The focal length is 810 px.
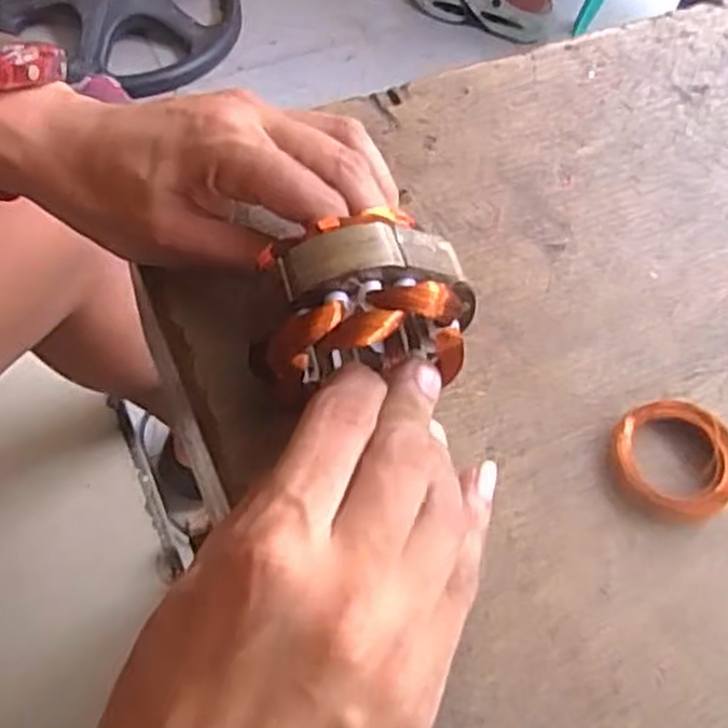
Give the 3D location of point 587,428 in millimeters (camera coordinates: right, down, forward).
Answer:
(84, 21, 318)

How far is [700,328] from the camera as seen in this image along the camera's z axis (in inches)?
13.54

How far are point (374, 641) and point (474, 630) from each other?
0.074 m

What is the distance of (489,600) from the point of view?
0.930 feet

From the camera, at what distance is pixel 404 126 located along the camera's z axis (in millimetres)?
390

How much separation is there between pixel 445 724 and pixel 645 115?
0.297 metres

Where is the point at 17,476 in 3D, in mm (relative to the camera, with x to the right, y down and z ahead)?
(-334, 101, 794)

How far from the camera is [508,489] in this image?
0.303 metres

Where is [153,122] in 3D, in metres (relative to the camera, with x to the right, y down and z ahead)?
(-0.077, -0.090, 0.284)

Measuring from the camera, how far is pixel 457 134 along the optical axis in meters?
0.388

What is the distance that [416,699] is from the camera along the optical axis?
23.1 centimetres

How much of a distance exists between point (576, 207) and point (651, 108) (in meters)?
0.086

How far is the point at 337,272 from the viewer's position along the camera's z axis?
23.9cm

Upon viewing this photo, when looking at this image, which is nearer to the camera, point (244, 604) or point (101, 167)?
point (244, 604)

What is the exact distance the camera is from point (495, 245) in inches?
14.05

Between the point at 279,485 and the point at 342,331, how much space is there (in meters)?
0.049

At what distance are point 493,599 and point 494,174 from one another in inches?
7.52

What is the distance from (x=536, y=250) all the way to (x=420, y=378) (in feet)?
0.378

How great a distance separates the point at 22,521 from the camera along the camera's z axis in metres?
0.775
